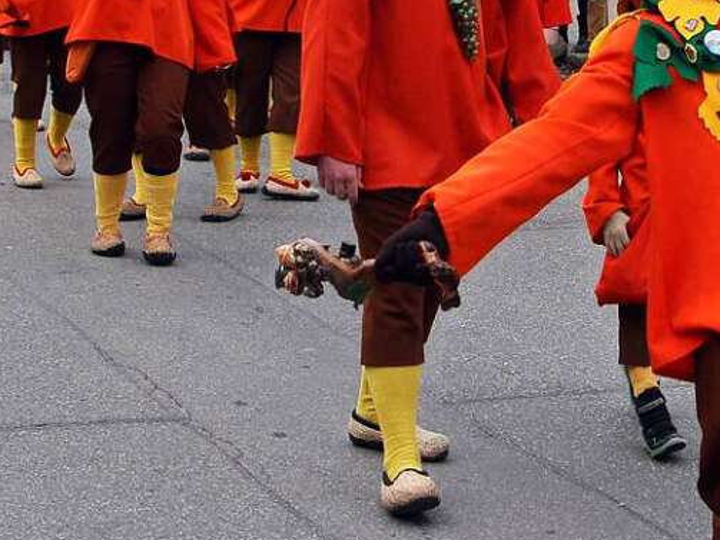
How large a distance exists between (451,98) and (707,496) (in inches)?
82.1

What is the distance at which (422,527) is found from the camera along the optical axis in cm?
586

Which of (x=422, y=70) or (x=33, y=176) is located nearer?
(x=422, y=70)

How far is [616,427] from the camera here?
22.7ft

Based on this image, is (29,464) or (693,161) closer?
(693,161)

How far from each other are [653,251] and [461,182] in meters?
0.43

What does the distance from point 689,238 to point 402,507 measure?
1.79 meters

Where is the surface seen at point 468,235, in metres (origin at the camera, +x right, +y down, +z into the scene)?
(0.22, -0.07, 4.26)

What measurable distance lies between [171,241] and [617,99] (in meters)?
5.68

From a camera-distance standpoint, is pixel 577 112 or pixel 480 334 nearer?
pixel 577 112

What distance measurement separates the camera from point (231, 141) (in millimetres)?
10726

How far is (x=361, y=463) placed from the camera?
644 centimetres

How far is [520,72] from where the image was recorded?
637 cm

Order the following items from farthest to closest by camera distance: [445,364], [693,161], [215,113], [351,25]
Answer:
[215,113]
[445,364]
[351,25]
[693,161]

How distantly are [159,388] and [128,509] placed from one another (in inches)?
54.8

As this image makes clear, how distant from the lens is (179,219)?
1084 cm

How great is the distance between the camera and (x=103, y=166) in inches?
377

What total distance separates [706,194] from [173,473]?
8.08 ft

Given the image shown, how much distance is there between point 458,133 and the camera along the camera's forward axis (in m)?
6.18

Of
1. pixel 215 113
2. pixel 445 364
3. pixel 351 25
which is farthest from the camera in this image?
pixel 215 113

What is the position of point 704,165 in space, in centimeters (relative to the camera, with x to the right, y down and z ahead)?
(69, -21, 427)

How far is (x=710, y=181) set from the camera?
4.27 m

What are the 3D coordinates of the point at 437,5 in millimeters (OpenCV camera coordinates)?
(219, -750, 6091)
